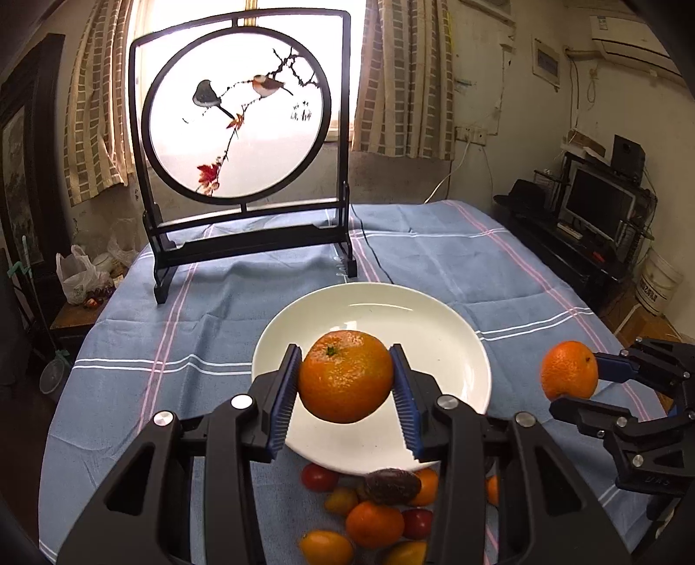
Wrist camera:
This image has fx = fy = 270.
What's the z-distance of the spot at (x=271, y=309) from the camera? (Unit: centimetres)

roughly 37.8 centimetres

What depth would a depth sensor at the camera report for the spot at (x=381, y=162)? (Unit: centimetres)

roughly 108.3 centimetres

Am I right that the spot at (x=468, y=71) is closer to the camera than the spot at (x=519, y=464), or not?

no

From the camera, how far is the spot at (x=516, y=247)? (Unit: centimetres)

roughly 52.7 centimetres

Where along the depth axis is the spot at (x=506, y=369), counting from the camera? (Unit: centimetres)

roughly 28.7 centimetres

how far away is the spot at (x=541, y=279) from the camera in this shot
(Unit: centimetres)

roughly 43.1 centimetres

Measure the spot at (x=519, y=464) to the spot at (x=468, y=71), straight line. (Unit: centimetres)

roughly 142.7 centimetres

